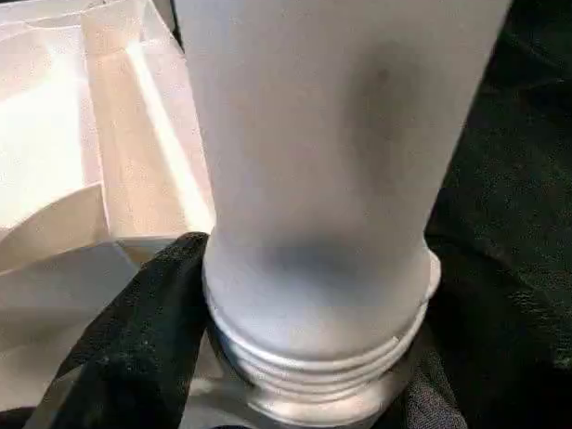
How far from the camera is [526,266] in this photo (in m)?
0.16

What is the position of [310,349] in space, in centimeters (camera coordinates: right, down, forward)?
(0.5, 2.5, 6.8)

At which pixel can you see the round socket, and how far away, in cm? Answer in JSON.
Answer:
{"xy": [298, 412], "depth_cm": 7.4}

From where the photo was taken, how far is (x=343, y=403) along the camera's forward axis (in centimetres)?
7.3

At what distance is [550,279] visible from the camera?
150 millimetres

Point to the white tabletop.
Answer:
(74,171)

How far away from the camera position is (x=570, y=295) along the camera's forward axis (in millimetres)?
145

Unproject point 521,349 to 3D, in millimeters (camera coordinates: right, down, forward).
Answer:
(39, 23, 60)

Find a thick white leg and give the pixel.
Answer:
[335, 152]

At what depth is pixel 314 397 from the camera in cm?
7.3

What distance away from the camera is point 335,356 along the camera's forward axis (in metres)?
0.07

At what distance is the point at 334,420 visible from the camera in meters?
0.07

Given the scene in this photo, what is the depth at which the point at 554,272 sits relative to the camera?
0.499 ft
